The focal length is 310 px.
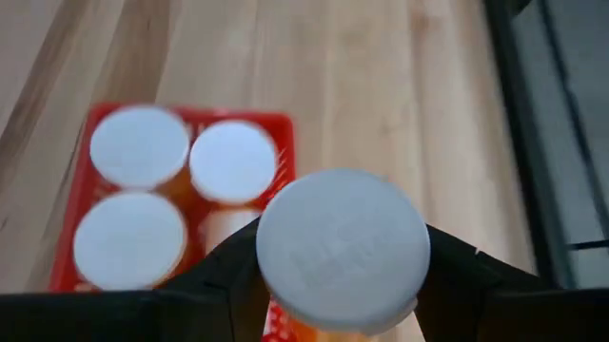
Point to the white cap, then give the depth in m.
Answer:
(343, 245), 0.083 m

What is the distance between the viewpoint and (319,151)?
0.25m

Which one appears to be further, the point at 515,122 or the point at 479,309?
the point at 515,122

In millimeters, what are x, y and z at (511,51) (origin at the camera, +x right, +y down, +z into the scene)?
(211, -127, 321)

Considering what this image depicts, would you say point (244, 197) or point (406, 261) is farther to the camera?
point (244, 197)

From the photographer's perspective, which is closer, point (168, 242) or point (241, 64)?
point (168, 242)

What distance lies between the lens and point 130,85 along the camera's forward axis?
0.24 m

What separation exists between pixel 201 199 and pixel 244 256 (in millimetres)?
97

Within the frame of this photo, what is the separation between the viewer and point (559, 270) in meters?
0.25

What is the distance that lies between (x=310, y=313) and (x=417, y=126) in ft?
0.79

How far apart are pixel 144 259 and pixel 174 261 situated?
0.043 ft

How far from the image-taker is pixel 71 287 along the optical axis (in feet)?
0.46

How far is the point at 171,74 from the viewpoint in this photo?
248 millimetres

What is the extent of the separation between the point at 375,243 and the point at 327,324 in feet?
0.08

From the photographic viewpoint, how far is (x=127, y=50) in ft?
0.81

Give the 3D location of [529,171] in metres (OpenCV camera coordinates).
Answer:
(0.198, -0.001, 0.276)

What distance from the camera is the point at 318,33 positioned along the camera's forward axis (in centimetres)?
29.5

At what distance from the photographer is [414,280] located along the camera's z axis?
77 mm
